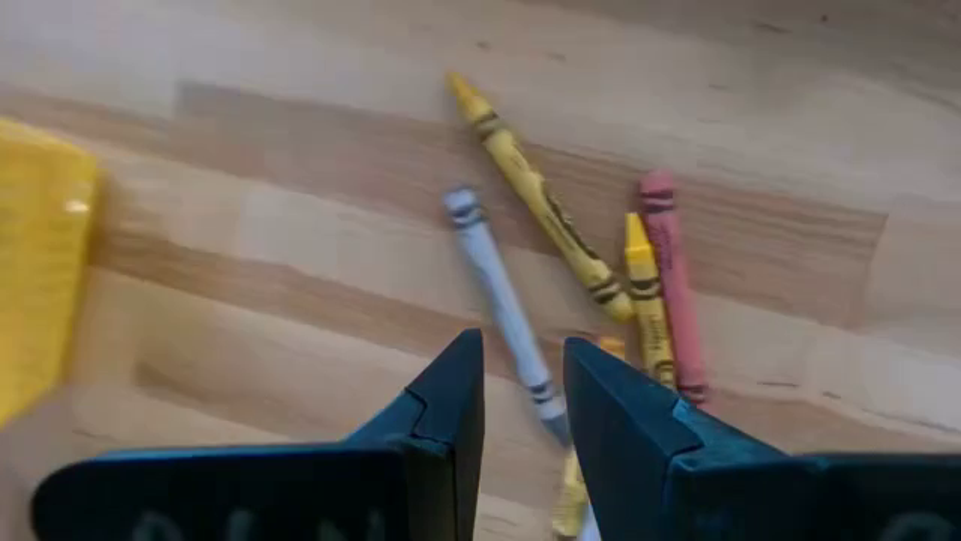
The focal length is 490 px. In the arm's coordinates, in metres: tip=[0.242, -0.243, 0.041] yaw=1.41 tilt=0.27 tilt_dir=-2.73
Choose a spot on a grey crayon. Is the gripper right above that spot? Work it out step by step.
Grey crayon: at (496, 308)
Spot straight below the gripper: (544, 307)
Gap right in the picture ~ -0.016 m
Gap up in the picture ~ -0.001 m
Picture right, in the arm's axes = (cos(yaw), sin(yaw)) = (cos(1.41), sin(1.41)) = (0.160, 0.987)
Picture up, in the arm's axes = (-sin(yaw), cos(yaw)) = (-0.987, 0.160)
Move = gap right * picture right + gap up * picture up = -0.016 * (0.160, 0.987) + (-0.001) * (-0.987, 0.160) = (-0.002, -0.016) m
Target = tip + move = (0.242, -0.243) + (-0.002, -0.016) = (0.240, -0.259) m
Length of the move = sqrt((-0.002)**2 + (-0.016)**2) = 0.016 m
Lined up (within 0.02 m)? 0.016 < 0.02, so yes
